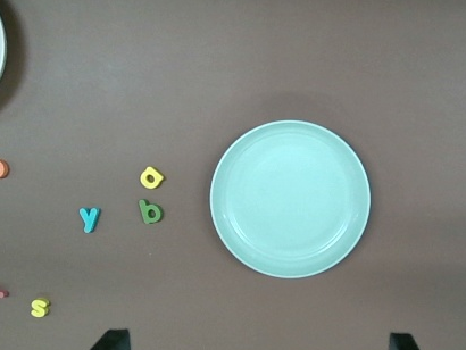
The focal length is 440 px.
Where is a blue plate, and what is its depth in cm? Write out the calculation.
Position in the image: (291, 191)
Endpoints: (210, 199), (369, 199)
Size in pixels = 369 - 210 = 159 px
True size ≈ 19.9 cm
Distance = focal length × true size / size in pixels = 440 × 19.9 / 159 = 55.1 cm
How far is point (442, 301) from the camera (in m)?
0.584
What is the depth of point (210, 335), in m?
0.597
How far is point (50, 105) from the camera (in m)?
0.566
